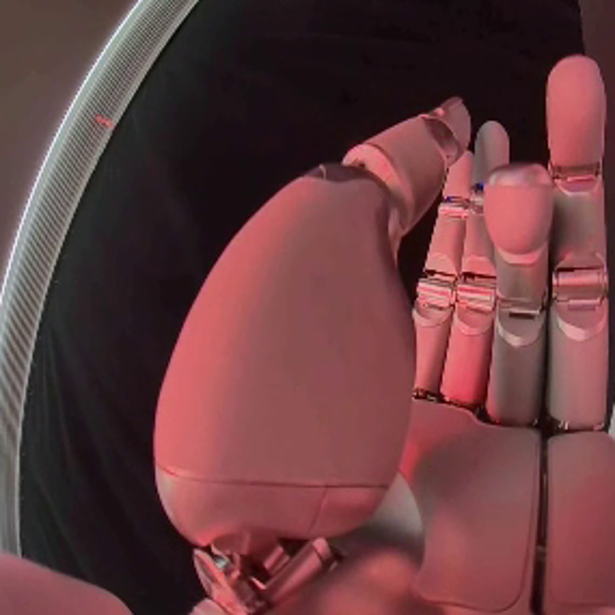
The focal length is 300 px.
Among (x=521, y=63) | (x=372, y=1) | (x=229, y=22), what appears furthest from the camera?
(x=229, y=22)

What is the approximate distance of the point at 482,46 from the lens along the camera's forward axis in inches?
21.85

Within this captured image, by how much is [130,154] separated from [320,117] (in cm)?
89.7

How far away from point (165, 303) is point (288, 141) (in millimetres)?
550

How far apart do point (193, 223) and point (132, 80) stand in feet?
2.969

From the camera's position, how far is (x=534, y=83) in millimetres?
489

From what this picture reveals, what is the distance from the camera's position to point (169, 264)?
90.9 cm

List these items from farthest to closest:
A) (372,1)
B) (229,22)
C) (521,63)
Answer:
(229,22), (372,1), (521,63)

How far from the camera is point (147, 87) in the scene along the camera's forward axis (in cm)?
116.2

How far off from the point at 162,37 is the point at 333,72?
108.7cm

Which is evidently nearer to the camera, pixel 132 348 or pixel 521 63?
pixel 521 63

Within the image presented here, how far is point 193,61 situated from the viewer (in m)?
1.045

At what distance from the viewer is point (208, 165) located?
89.6 centimetres

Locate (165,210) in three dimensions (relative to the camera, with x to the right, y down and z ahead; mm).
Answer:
(-503, -241, 951)

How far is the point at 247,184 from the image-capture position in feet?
2.684

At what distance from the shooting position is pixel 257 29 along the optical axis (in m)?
0.910

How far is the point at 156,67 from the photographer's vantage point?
1169 mm

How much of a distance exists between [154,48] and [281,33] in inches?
32.12

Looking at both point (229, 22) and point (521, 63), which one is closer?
point (521, 63)

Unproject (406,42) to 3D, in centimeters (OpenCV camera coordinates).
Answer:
(26.0, -60.6, 65.2)

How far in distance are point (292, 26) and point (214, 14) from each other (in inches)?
20.91

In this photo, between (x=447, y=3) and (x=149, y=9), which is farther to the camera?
(x=149, y=9)

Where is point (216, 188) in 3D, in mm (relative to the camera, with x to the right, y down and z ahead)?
(-289, -278, 865)
